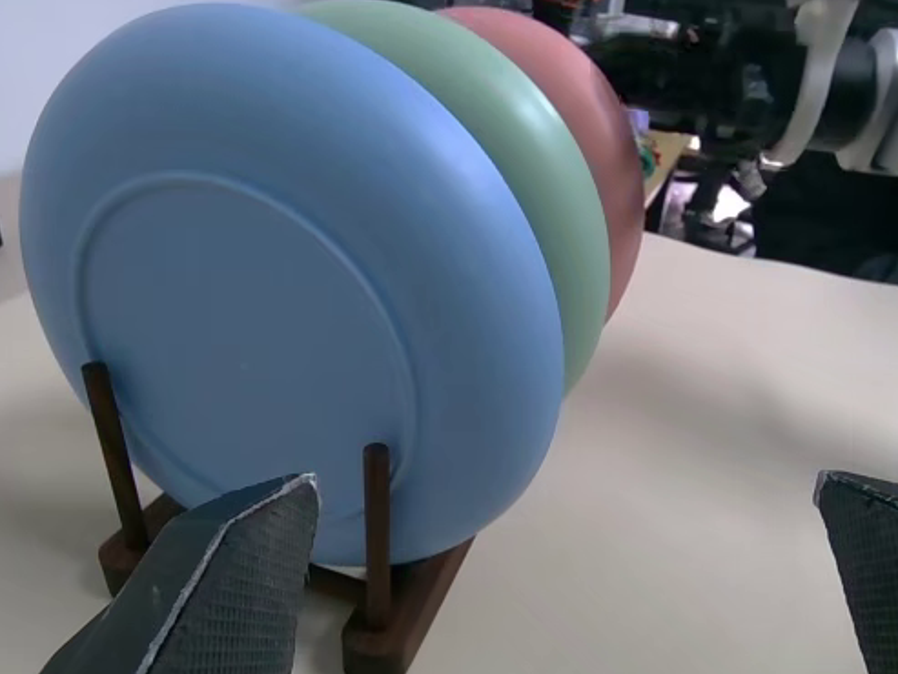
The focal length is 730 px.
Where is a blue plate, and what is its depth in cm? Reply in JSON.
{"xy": [283, 268], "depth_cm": 19.3}
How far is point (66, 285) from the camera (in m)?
0.225
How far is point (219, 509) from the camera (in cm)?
7.9
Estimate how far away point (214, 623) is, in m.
0.068
